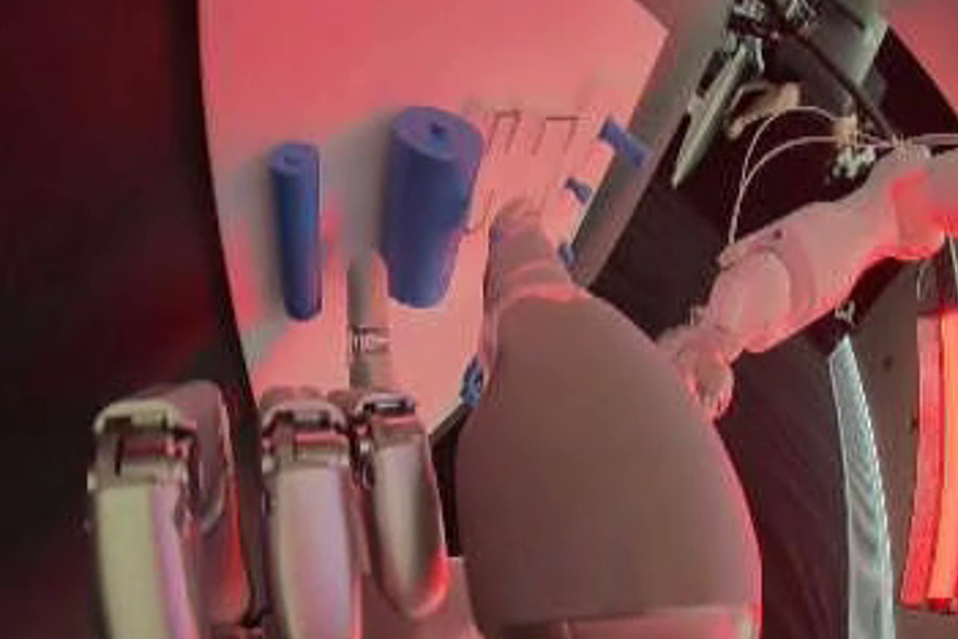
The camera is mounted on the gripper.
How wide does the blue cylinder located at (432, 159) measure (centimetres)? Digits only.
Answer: 3.0
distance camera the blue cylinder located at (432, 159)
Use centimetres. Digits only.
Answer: 11.0
